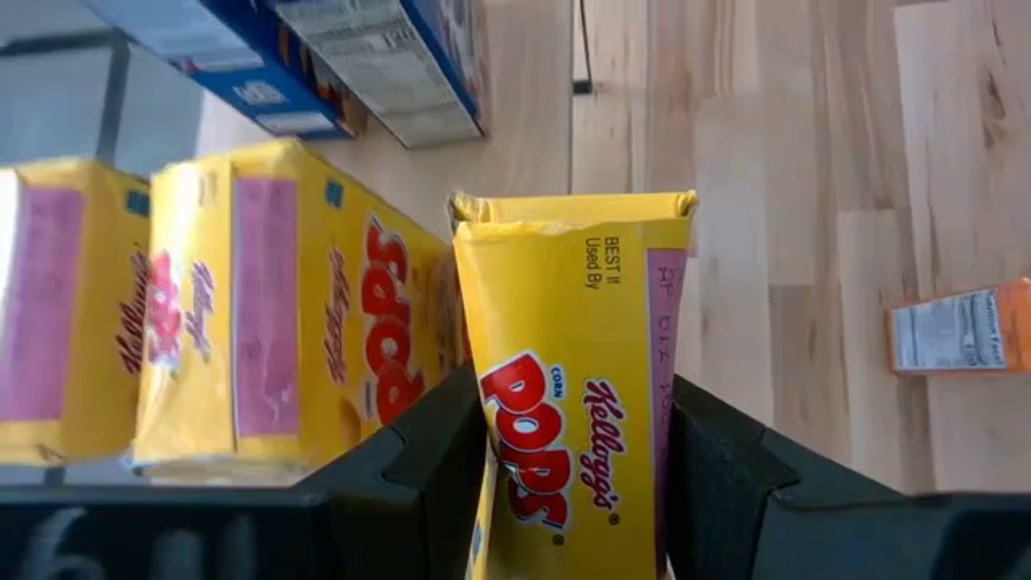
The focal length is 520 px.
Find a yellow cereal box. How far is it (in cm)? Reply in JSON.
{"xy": [73, 203], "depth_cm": 12.7}
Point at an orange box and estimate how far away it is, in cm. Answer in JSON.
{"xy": [957, 332], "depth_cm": 25.2}
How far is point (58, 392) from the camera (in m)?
0.119
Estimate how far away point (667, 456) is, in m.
0.083
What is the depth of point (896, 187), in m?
0.339
